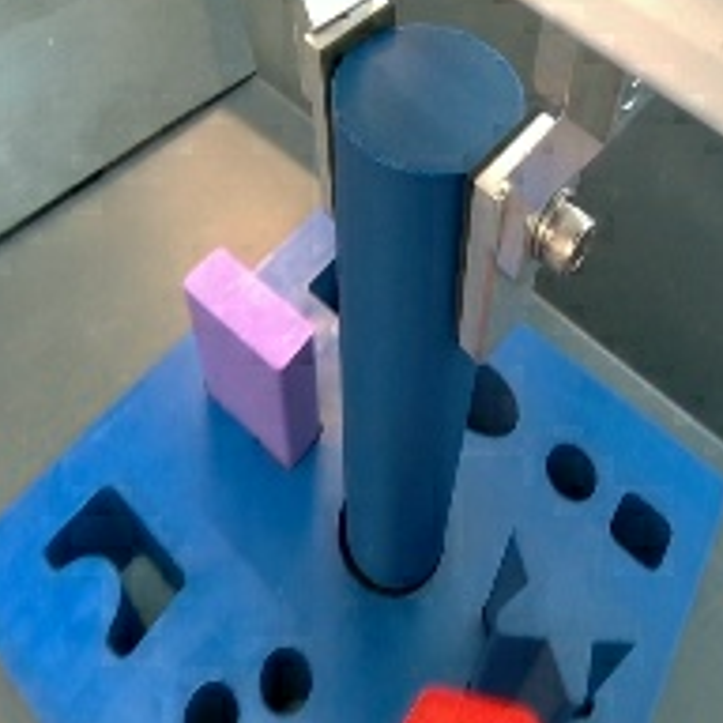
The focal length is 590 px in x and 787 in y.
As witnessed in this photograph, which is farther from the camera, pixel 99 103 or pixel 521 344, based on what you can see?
pixel 99 103

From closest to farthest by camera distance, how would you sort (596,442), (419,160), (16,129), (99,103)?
(419,160)
(596,442)
(16,129)
(99,103)

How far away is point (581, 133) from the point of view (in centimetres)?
10.6

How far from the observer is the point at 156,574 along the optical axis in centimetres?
27.5

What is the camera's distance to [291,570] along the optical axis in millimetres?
229

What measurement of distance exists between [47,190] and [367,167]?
1.157ft

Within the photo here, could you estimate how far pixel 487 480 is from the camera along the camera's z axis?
24.9 cm

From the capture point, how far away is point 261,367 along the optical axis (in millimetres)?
218

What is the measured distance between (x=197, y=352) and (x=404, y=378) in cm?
16.1

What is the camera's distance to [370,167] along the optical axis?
111mm

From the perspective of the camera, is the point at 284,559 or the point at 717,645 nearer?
the point at 284,559

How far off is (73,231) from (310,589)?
0.265m

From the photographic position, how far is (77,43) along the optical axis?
0.407 m

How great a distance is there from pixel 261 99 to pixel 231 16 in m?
0.056

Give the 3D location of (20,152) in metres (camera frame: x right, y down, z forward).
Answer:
(-0.218, -0.101, 0.386)

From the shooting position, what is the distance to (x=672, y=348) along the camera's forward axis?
324 millimetres

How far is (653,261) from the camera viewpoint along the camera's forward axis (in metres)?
0.317

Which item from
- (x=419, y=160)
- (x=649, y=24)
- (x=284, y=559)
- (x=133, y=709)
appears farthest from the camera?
(x=284, y=559)

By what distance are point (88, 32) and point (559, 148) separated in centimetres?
40.3

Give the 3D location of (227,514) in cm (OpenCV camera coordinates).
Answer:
(-5.4, 4.6, 24.0)

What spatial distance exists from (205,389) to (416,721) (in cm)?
18.3

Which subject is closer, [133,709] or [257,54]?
[133,709]

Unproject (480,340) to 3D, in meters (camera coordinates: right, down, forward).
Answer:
(0.025, -0.003, 0.124)
